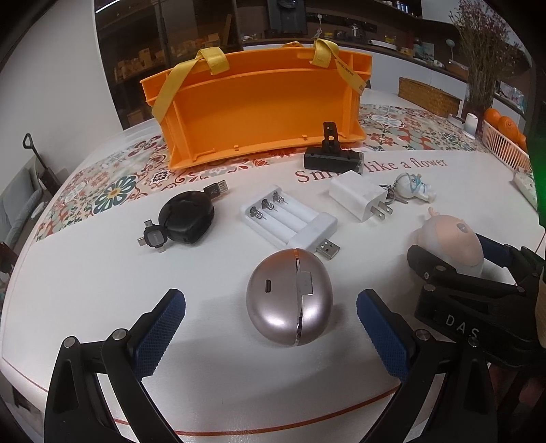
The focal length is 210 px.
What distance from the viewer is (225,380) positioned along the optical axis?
10.3 cm

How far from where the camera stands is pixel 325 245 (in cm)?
16.0

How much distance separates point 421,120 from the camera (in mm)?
403

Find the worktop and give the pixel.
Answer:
[85, 289]

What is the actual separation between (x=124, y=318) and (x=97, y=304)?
0.04m

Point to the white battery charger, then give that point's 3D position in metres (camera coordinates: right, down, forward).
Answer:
(290, 221), at (0.017, -0.009, 0.179)

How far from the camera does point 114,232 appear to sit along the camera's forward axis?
204 millimetres

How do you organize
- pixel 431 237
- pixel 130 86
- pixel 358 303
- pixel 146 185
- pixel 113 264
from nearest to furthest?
pixel 358 303
pixel 431 237
pixel 113 264
pixel 146 185
pixel 130 86

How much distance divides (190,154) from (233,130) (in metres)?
0.06

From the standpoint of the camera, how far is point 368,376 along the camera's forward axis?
0.10 m

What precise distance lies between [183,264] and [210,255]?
2.6 cm

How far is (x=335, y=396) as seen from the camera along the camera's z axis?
9.0 cm

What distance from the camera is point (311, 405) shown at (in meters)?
0.09

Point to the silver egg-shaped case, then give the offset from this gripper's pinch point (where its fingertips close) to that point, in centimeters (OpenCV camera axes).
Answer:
(290, 296), offset (1.1, 0.0, -2.0)

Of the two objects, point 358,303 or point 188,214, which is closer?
point 358,303

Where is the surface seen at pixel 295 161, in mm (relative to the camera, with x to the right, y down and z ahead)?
(33, -91, 260)

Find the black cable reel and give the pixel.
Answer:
(185,221)

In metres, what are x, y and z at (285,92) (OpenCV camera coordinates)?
(0.018, -0.170, 0.216)

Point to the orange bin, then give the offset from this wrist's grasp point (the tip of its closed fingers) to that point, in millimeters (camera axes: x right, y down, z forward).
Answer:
[259,105], offset (-13, -191, 95)

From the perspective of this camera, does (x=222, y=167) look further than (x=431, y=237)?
Yes

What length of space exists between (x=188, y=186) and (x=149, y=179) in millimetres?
89

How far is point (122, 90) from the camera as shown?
33.93 inches
